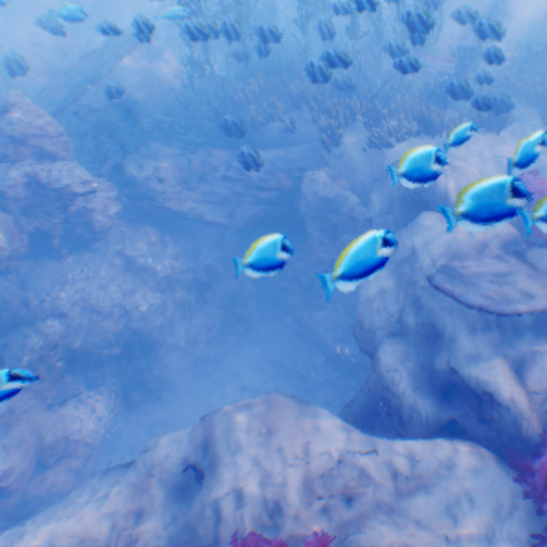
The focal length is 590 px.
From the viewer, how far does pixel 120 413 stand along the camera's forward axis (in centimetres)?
1504

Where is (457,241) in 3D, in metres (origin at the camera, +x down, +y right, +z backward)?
(-0.62, 3.52, -10.79)

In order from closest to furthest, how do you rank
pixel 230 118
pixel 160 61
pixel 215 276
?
pixel 230 118 < pixel 215 276 < pixel 160 61

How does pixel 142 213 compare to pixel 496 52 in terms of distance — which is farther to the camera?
pixel 142 213

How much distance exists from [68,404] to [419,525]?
8.71 meters

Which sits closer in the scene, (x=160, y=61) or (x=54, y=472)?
(x=54, y=472)

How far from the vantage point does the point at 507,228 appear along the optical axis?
35.5 feet

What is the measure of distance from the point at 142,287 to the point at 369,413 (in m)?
7.04

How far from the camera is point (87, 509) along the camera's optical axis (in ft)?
29.2

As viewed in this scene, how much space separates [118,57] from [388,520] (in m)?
14.0

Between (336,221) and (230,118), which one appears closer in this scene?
(230,118)

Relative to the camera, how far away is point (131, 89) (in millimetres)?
18707

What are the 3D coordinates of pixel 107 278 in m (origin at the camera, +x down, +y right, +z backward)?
(-0.05, -3.66, -14.66)

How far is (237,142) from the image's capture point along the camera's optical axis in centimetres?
1609

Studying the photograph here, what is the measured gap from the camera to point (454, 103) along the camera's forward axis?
15.4m

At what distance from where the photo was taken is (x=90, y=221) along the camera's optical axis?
14.1m

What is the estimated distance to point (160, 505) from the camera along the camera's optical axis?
28.9ft

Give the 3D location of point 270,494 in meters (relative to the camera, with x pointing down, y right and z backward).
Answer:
(2.70, 0.06, -8.12)

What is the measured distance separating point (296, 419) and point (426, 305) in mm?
2938

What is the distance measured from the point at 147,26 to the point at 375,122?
20.0ft

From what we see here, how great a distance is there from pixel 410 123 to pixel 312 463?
8442mm

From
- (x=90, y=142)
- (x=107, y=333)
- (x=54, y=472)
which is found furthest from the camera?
(x=90, y=142)

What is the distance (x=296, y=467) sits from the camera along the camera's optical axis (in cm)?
837
